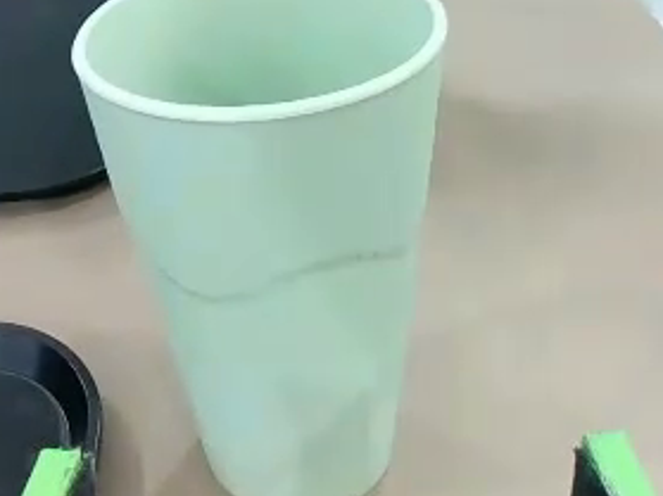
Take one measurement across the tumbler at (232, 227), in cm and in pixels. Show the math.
Real size ≈ 7.1 cm
Endpoints: (122, 214), (417, 249)
Apparent size = √((417 − 122)² + (249 − 214)²) = 297 px
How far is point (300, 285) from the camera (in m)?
0.190
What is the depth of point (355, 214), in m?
0.185
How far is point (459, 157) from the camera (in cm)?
42.4
